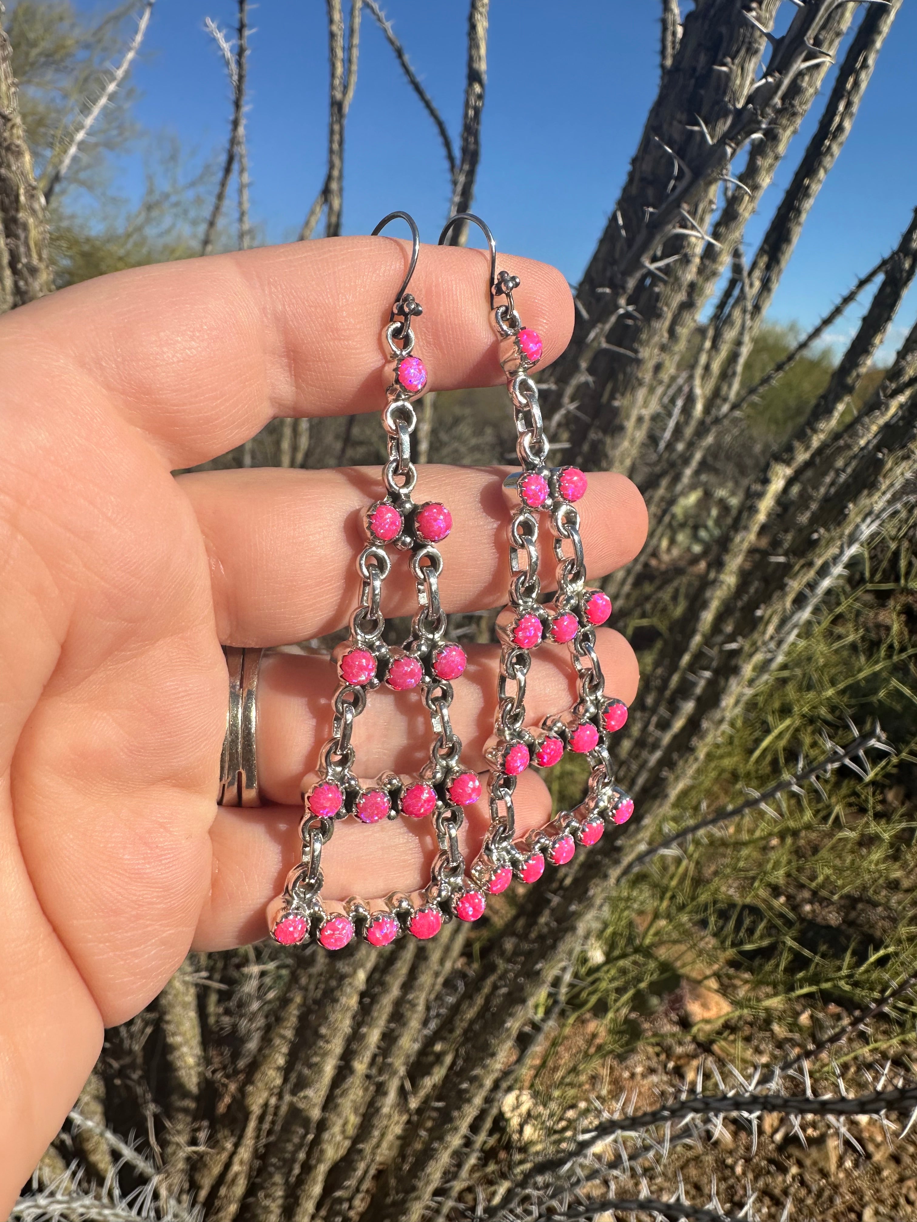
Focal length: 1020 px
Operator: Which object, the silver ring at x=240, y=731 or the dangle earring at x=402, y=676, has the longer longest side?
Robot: the dangle earring
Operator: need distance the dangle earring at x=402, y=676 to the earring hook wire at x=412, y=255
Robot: 5.0 cm
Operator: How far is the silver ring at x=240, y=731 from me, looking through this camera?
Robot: 13.3 cm
